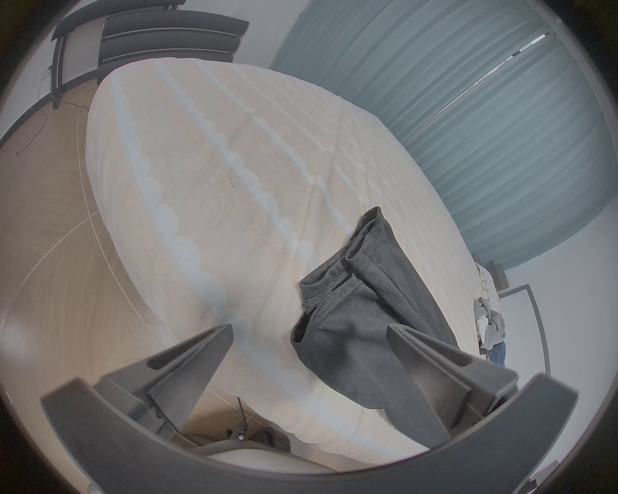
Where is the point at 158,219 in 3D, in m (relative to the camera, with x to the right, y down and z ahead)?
(-0.095, -0.017, 0.083)

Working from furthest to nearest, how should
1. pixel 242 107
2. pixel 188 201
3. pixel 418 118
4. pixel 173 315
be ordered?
pixel 418 118 > pixel 242 107 > pixel 188 201 > pixel 173 315

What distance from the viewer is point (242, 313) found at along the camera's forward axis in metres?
0.094

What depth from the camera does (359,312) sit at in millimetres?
134

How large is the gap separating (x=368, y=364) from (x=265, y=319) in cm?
9.5

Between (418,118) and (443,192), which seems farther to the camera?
(443,192)

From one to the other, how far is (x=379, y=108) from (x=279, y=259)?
1719 mm

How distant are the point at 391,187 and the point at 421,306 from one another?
10.39 inches

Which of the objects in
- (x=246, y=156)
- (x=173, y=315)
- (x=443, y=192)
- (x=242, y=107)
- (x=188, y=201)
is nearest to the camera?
(x=173, y=315)

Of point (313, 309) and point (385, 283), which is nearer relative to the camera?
point (313, 309)

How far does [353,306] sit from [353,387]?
67 mm

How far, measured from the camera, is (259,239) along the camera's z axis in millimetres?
121

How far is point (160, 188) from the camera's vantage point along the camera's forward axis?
3.43 inches

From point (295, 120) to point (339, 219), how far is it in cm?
19.7

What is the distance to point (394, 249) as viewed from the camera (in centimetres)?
20.8

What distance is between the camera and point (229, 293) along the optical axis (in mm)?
95

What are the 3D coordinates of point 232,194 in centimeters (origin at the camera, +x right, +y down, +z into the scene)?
(-6.0, -4.2, 12.2)

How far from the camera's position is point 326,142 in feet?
0.838

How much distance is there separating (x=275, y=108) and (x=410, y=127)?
147.7cm

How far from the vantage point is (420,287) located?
212 mm

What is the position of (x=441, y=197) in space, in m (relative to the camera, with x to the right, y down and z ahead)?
(1.191, -0.440, 1.222)

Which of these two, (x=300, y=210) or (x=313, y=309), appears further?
(x=300, y=210)

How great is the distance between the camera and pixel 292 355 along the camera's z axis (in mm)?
100
